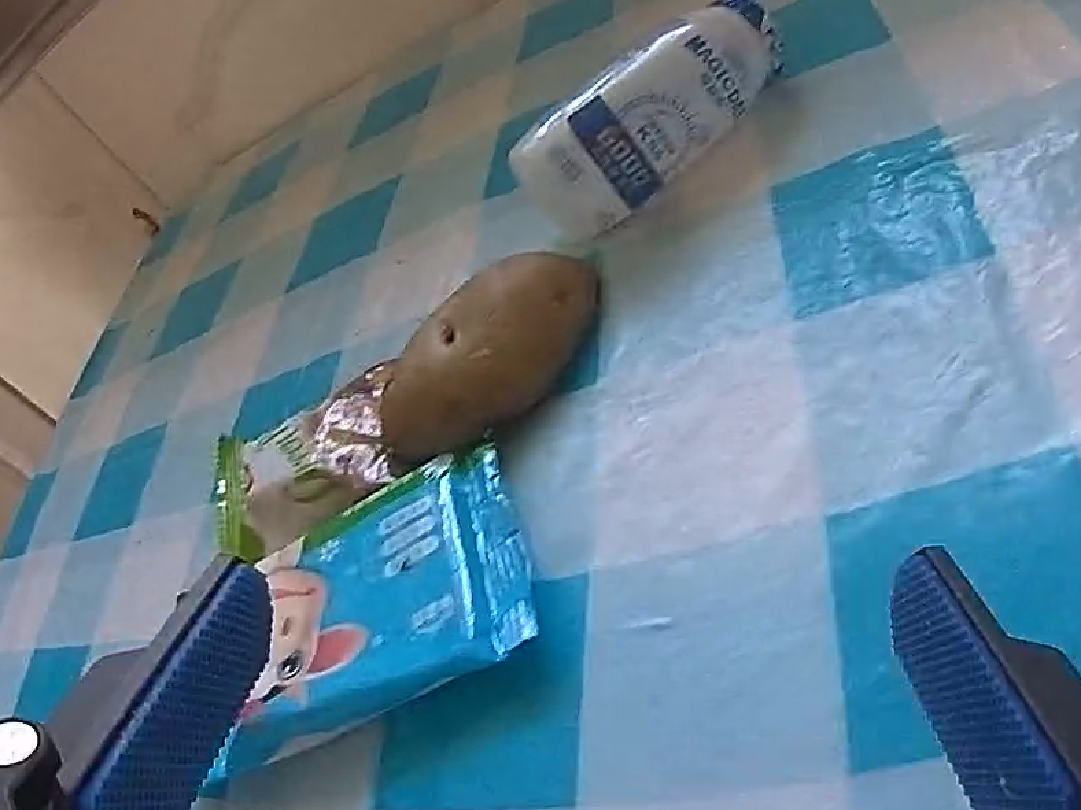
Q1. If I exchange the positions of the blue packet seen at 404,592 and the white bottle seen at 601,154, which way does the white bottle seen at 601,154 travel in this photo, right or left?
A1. Left.

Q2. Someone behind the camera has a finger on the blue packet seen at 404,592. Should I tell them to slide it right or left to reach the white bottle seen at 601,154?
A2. Right.

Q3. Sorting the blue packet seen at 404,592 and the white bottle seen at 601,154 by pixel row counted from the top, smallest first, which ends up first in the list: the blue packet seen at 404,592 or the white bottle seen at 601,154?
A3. The white bottle.

